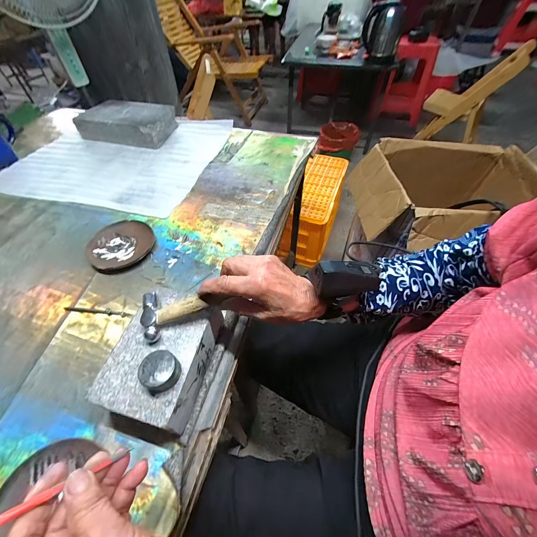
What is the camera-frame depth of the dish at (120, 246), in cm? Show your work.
Opposite edges: (88, 261), (152, 229)
Physical size across the line of sight ≈ 13.0 cm
Size in the image = √((152 - 88)² + (261 - 229)²) = 72 px
Focal length ≈ 260 px
Distance = focal length × physical size / size in the image = 260 × 13.0 / 72 = 46.9 cm
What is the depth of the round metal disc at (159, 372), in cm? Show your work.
Opposite edges: (143, 386), (175, 356)
Physical size across the line of sight ≈ 4.7 cm
Size in the image = √((175 - 143)² + (386 - 356)²) = 44 px
Distance = focal length × physical size / size in the image = 260 × 4.7 / 44 = 27.8 cm
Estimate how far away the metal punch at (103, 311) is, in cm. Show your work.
Opposite edges: (63, 308), (133, 314)
Physical size across the line of sight ≈ 10.5 cm
Size in the image = √((133 - 63)² + (314 - 308)²) = 70 px
Distance = focal length × physical size / size in the image = 260 × 10.5 / 70 = 39.0 cm
